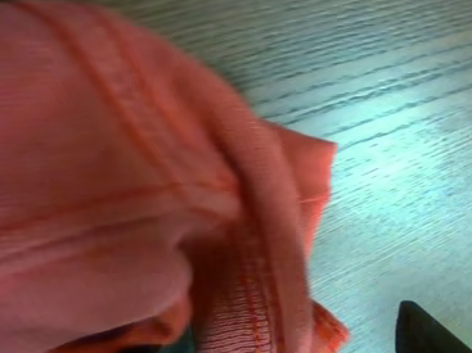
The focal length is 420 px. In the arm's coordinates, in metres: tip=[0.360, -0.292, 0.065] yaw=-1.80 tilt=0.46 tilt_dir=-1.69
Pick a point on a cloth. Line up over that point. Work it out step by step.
Cloth: at (103, 203)
Where the gripper would land: (293, 324)
Offset right in the image ≈ -0.035 m
Offset up in the image ≈ 0.034 m
Image right, in the arm's axes = (cos(yaw), sin(yaw)) = (cos(-1.80), sin(-1.80)) = (-0.227, -0.974)
Image up, in the arm's axes = (-sin(yaw), cos(yaw)) = (0.974, -0.227)
Move = offset right · image right + offset up · image up = -0.035 · (-0.227, -0.974) + 0.034 · (0.974, -0.227) = (0.041, 0.026) m
Target = tip + move = (0.360, -0.292) + (0.041, 0.026) = (0.401, -0.266) m
Distance to move = √(0.041² + 0.026²) = 0.049 m
Lined up to begin with (within 0.02 m)? 0.049 ≥ 0.02, so no
